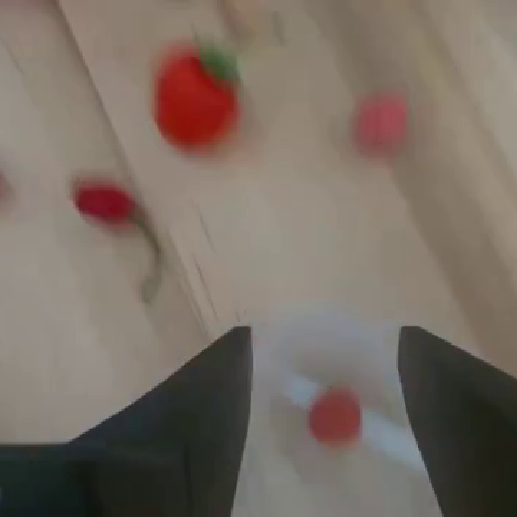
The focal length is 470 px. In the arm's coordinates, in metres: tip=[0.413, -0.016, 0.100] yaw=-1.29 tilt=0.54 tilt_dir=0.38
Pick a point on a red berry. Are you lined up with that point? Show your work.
Red berry: at (335, 417)
Going straight down, the gripper lands at: (325, 344)
Error right in the picture ~ 0.004 m
Error up in the picture ~ -0.029 m
Picture right, in the arm's axes = (cos(yaw), sin(yaw)) = (cos(-1.29), sin(-1.29)) = (0.277, -0.961)
Picture up, in the arm's axes = (-sin(yaw), cos(yaw)) = (0.961, 0.277)
Move = error right * picture right + error up * picture up = 0.004 * (0.277, -0.961) + (-0.029) * (0.961, 0.277) = (-0.027, -0.012) m
New position = tip + move = (0.413, -0.016) + (-0.027, -0.012) = (0.386, -0.028) m
Distance to move = sqrt((-0.027)**2 + (-0.012)**2) = 0.030 m
Lined up (within 0.02 m)? 0.030 >= 0.02, so no
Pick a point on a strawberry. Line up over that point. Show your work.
Strawberry: at (197, 108)
Going straight down, the gripper lands at: (325, 344)
Error right in the picture ~ -0.055 m
Error up in the picture ~ 0.100 m
Picture right, in the arm's axes = (cos(yaw), sin(yaw)) = (cos(-1.29), sin(-1.29)) = (0.277, -0.961)
Picture up, in the arm's axes = (-sin(yaw), cos(yaw)) = (0.961, 0.277)
Move = error right * picture right + error up * picture up = -0.055 * (0.277, -0.961) + 0.100 * (0.961, 0.277) = (0.081, 0.081) m
New position = tip + move = (0.413, -0.016) + (0.081, 0.081) = (0.494, 0.065) m
Distance to move = sqrt(0.081**2 + 0.081**2) = 0.115 m
Lined up already (within 0.02 m)? 0.115 >= 0.02, so no
